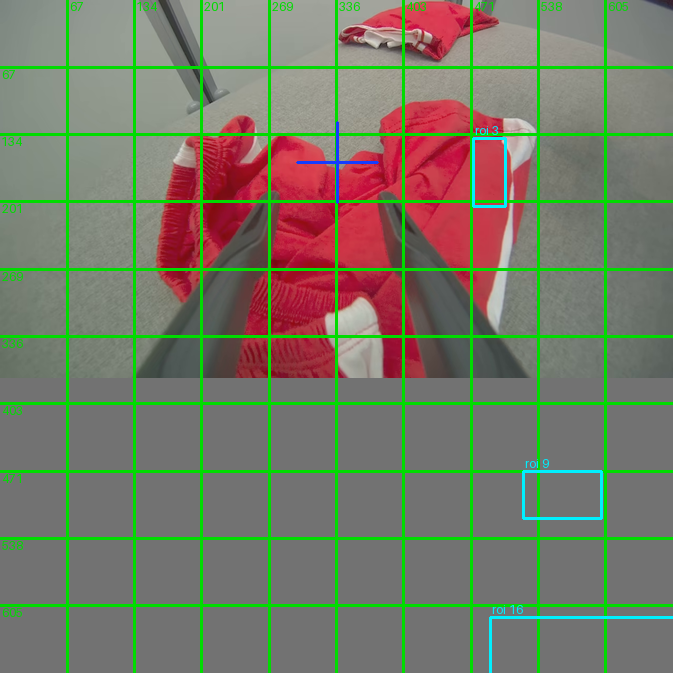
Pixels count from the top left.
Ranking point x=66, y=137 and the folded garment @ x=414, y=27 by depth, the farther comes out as point x=66, y=137.
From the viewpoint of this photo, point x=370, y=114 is 27 cm away.
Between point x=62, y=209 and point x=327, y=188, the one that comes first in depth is point x=327, y=188.
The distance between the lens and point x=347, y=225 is 15 cm.
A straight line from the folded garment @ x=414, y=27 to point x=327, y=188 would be 32 cm long.
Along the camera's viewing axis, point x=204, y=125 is 31 cm out.
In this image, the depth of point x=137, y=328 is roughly 16 cm.
